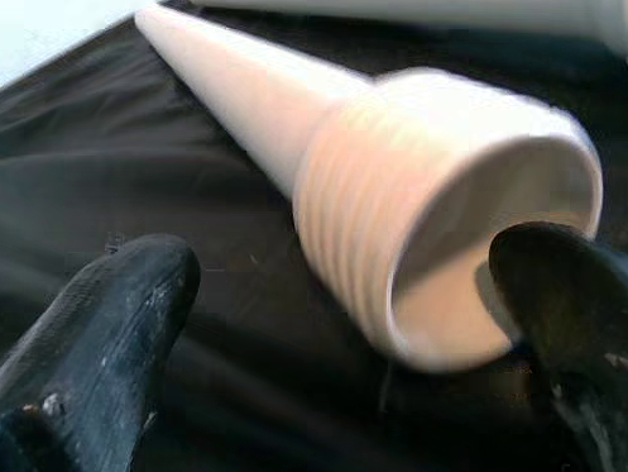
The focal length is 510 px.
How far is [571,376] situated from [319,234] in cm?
4.7

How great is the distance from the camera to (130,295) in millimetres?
71

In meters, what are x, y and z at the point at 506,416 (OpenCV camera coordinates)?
(0.035, 0.033, 0.095)

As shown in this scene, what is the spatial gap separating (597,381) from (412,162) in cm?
4.0

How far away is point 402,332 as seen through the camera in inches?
3.62

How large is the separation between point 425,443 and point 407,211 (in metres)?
0.05

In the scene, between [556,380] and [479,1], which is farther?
[479,1]

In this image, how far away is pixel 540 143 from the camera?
0.08 meters

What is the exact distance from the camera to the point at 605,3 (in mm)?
105

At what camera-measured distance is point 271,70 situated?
0.15 meters

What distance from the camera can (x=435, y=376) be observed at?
10.5cm

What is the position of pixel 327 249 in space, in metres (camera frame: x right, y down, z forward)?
(0.003, 0.002, 0.095)

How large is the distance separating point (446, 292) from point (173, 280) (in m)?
0.05

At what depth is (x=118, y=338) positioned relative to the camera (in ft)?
0.22

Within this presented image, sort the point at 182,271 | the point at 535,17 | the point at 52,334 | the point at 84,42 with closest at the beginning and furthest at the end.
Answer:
the point at 52,334 < the point at 182,271 < the point at 535,17 < the point at 84,42

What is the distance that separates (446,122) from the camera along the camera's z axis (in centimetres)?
8.2

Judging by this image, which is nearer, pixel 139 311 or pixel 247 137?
pixel 139 311

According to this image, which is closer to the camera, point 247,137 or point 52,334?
point 52,334

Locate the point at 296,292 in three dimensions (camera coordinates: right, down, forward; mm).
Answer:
(-4, 13, 123)

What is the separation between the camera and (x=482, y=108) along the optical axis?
84 millimetres

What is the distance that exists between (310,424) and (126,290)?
0.05 metres

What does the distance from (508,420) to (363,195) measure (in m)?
0.05

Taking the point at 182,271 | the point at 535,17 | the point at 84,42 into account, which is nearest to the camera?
the point at 182,271
